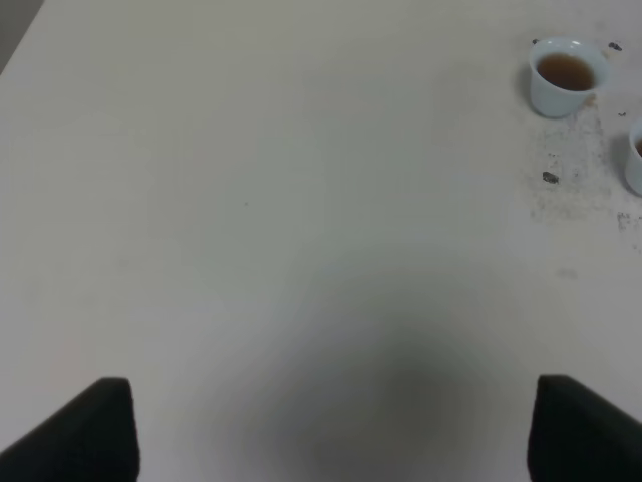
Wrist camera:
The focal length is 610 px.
Please tell me the depth of point column 553, row 277 as seen from the camera.

15.5 inches

What's the range from the camera to point column 536, row 161?

17.6 inches

is point column 600, row 307 closer than 20 inches to the camera

yes

Of point column 347, row 467 and point column 41, row 281, which has the smaller depth?

point column 347, row 467

How far is point column 440, row 306 from me, looking through this camera?

15.0 inches

